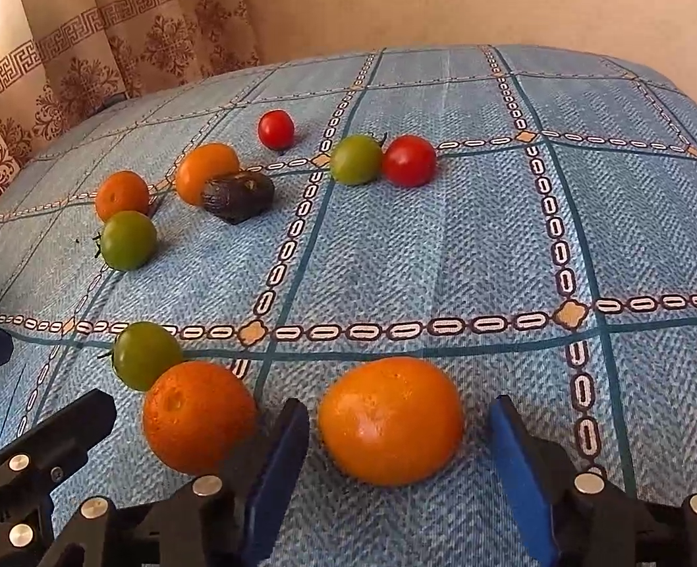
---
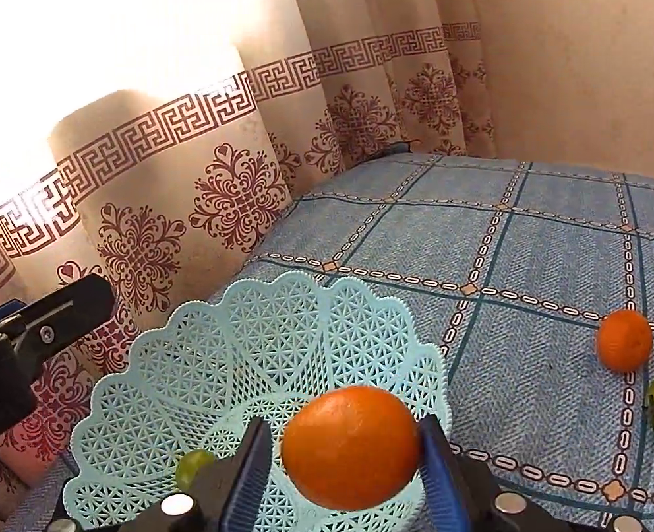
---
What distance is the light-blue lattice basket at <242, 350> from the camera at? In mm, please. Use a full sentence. The distance from the camera to the light-blue lattice basket at <242, 350> is 270 mm.
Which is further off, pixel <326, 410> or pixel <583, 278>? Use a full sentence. Of pixel <326, 410> and pixel <583, 278>, the one farther from the camera is pixel <583, 278>.
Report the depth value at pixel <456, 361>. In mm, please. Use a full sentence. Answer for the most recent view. The z-distance from the camera to pixel <456, 361> is 241 mm.
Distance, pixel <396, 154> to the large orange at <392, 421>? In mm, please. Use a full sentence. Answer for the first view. The distance from pixel <396, 154> to the large orange at <392, 421> is 146 mm.
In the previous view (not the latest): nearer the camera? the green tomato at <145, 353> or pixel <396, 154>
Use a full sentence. Comparing how far the green tomato at <145, 353> and pixel <396, 154> are from the camera, the nearer is the green tomato at <145, 353>.
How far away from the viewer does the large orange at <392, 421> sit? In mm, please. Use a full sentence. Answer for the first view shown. The estimated depth of the large orange at <392, 421> from the camera is 97 mm.
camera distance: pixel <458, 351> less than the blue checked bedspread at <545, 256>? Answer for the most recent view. yes
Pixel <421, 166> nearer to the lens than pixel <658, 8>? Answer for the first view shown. yes
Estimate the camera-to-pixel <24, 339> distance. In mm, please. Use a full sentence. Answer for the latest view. Pixel <24, 339> has a depth from the camera of 89 mm.
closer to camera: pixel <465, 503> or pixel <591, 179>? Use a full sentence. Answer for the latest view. Comparing how far pixel <465, 503> and pixel <591, 179> are from the camera, the nearer is pixel <465, 503>.
